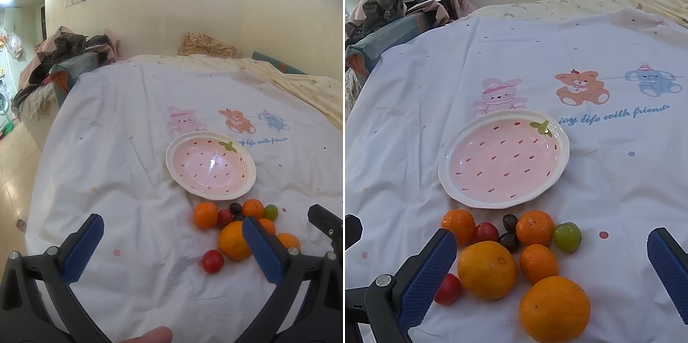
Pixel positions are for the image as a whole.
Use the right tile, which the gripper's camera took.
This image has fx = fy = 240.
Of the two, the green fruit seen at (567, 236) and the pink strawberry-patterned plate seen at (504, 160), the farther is the pink strawberry-patterned plate.
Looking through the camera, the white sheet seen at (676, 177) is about 287 mm away.
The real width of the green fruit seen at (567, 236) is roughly 31 mm.
